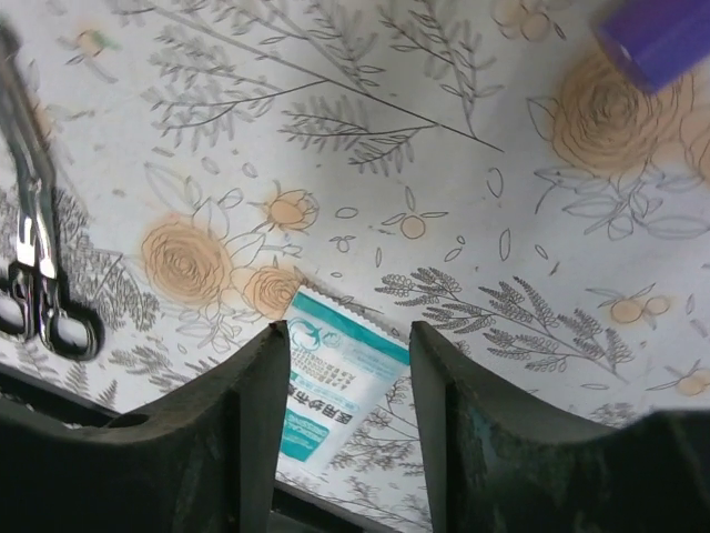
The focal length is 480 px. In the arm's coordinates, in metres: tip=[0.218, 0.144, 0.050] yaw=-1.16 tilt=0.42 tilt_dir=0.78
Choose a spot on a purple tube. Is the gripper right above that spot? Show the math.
Purple tube: at (659, 36)
Where the gripper would land: (369, 262)
Gap right in the image ≈ 0.077 m
Gap up in the image ≈ 0.082 m
Image right, in the arm's axes = (cos(yaw), sin(yaw)) = (cos(-1.16), sin(-1.16)) = (0.399, -0.917)
Image up, in the arm's axes = (-sin(yaw), cos(yaw)) = (0.917, 0.399)
Move = gap right * image right + gap up * image up = 0.077 * (0.399, -0.917) + 0.082 * (0.917, 0.399) = (0.106, -0.038) m
Target = tip + move = (0.218, 0.144) + (0.106, -0.038) = (0.324, 0.106) m
Distance to move = sqrt(0.106^2 + (-0.038)^2) = 0.113 m
Lined up (within 0.02 m)? 0.113 >= 0.02, so no
